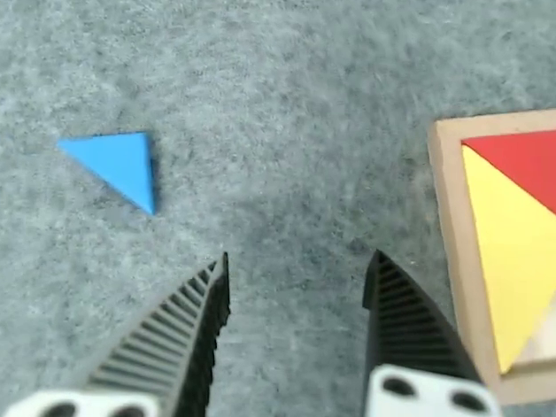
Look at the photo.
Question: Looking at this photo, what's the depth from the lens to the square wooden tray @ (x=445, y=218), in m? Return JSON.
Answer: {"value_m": 0.159}

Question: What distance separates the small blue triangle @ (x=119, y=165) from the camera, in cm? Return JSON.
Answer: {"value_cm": 15.2}

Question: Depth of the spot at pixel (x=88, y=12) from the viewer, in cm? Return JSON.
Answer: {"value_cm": 16.5}

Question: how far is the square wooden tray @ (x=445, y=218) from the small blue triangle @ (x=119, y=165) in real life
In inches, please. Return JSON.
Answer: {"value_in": 5.1}

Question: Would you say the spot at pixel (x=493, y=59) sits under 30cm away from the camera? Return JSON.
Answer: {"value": true}

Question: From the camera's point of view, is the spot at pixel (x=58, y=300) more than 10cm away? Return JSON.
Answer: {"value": true}

